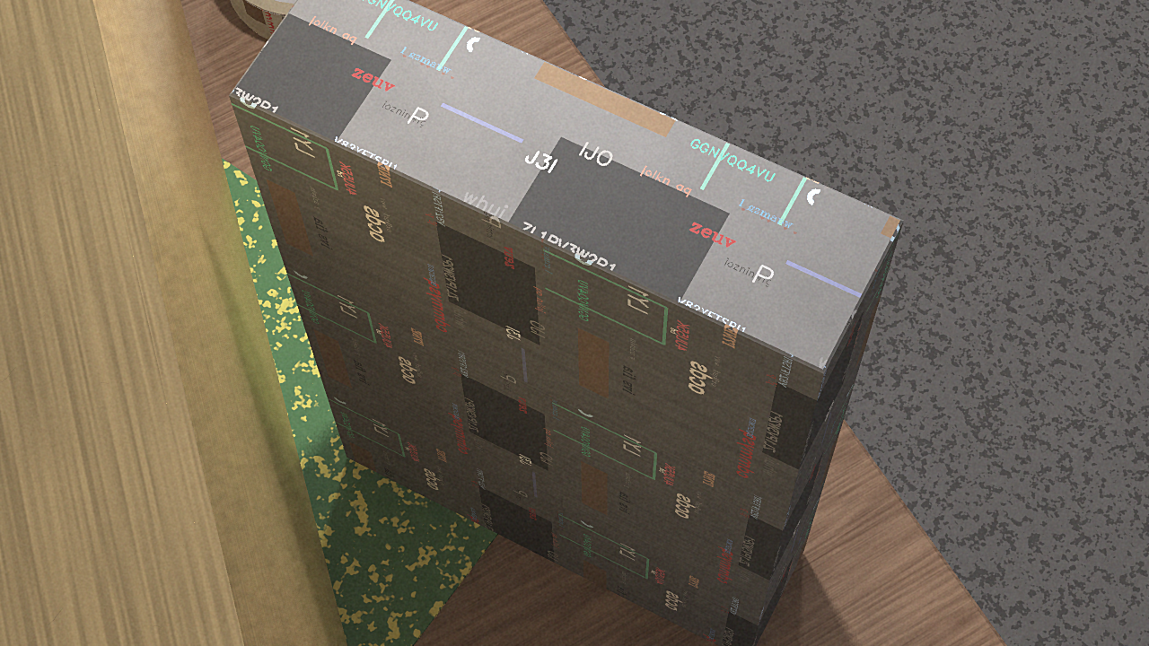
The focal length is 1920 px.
**Question:** what is distance of the box at pixel (563, 303) to the camera
(in inches) Return JSON.
**Answer:** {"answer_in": 22.5}

**Question:** Depth to point (662, 414), please. (in inches) Return JSON.
**Answer:** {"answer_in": 23.9}

**Question:** State how much farther from the camera point (385, 428) is than point (363, 283). (in inches) Return JSON.
**Answer:** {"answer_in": 4.9}

**Question:** Check: point (916, 381) nearer than 40 inches to camera? Return JSON.
**Answer:** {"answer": false}

**Question:** Point (765, 432) closer than point (609, 462)? Return JSON.
**Answer:** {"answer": true}

